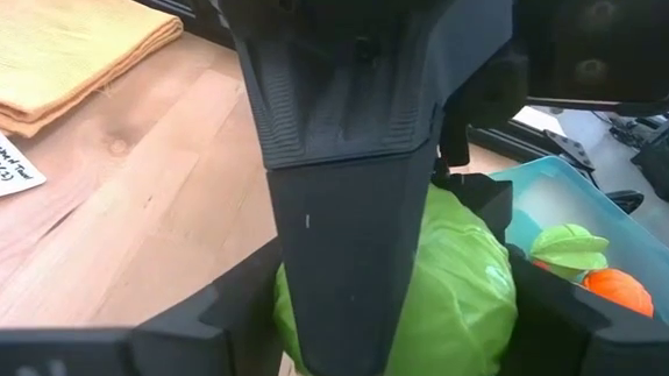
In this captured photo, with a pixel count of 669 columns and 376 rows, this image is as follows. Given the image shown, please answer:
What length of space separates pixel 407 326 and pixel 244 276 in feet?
0.107

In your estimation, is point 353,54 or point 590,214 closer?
point 353,54

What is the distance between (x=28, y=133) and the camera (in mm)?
251

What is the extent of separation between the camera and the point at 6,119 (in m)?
0.250

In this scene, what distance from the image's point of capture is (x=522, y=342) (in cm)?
7.0

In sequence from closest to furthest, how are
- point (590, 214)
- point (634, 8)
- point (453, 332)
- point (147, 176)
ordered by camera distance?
point (453, 332) → point (634, 8) → point (147, 176) → point (590, 214)

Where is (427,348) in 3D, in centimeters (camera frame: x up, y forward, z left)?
(-2.9, 6.7, -1.7)

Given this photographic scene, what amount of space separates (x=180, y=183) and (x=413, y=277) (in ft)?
0.841

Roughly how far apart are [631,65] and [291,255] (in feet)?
0.406

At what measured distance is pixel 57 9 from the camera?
349mm

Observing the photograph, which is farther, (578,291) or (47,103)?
(47,103)

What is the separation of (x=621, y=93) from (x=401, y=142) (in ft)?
0.348

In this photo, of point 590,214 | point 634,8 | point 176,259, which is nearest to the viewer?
point 634,8

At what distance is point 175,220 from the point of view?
0.264m

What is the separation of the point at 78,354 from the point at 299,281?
0.038 metres

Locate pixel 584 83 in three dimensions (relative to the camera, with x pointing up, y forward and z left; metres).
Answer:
(0.036, 0.128, -0.085)

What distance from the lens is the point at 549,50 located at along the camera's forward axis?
0.412 feet

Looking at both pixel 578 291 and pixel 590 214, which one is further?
pixel 590 214

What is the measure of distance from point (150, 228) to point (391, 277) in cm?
23.2

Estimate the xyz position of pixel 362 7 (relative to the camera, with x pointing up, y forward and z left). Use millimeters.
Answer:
(35, 73, -5)

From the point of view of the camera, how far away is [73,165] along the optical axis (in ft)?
0.872

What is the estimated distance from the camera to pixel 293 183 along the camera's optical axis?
0.067m

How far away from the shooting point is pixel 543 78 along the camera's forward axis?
13.3 cm
